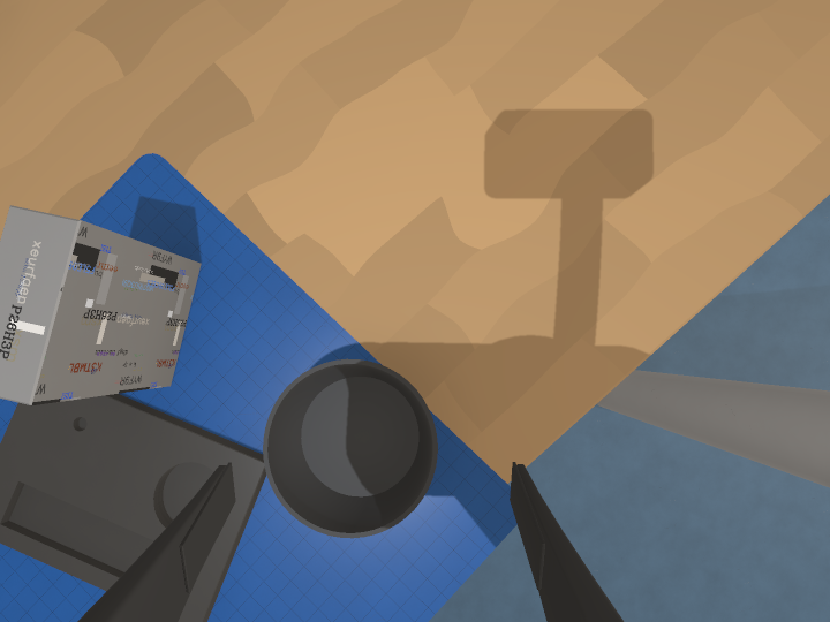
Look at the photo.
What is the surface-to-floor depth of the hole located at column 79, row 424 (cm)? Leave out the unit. 0.5
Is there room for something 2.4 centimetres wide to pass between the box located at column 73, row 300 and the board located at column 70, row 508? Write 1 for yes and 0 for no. 0
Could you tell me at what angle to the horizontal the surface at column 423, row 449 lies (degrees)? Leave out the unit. 72
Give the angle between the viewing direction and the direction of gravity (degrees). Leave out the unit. 5
